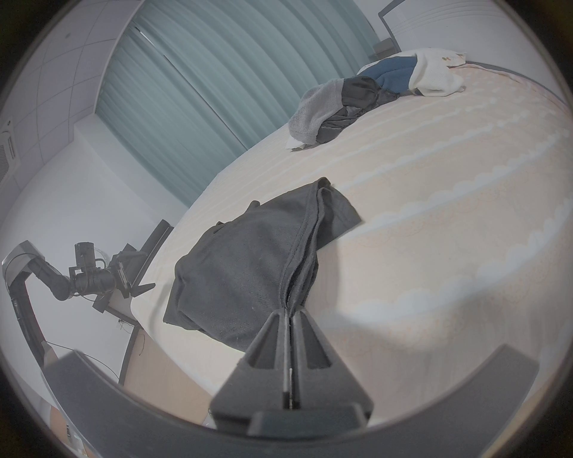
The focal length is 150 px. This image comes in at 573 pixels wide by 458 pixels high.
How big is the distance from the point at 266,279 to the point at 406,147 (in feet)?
0.785

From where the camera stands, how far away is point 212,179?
1964 millimetres

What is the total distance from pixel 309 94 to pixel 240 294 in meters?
0.475

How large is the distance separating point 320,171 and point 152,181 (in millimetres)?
2892

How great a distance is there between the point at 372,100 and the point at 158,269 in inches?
39.21

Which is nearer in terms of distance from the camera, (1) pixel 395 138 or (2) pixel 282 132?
(1) pixel 395 138

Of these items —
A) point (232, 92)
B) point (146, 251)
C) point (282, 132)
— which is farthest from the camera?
point (146, 251)

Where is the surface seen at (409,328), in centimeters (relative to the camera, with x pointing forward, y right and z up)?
(6.6, 7.3, -5.8)

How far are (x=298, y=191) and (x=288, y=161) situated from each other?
22.2 centimetres

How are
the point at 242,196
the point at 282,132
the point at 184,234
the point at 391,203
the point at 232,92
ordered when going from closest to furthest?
the point at 391,203 → the point at 242,196 → the point at 184,234 → the point at 282,132 → the point at 232,92

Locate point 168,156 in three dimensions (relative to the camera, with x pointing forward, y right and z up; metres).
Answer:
(1.708, -1.640, 1.021)

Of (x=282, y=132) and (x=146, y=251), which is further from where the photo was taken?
(x=146, y=251)

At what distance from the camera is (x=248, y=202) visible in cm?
34.8

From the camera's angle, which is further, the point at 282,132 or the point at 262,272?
the point at 282,132

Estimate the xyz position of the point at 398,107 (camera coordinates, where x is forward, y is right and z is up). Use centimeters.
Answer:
(24.4, 25.7, 27.8)

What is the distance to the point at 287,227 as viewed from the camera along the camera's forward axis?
161 millimetres

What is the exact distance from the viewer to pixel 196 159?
174.5 cm

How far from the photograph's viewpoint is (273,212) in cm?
19.0

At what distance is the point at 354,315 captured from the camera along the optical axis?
0.092 m

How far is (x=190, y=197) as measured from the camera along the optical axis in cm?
225.7

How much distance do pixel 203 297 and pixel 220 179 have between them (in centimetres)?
102.8

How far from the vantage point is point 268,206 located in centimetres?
21.0

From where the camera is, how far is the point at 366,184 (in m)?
0.166
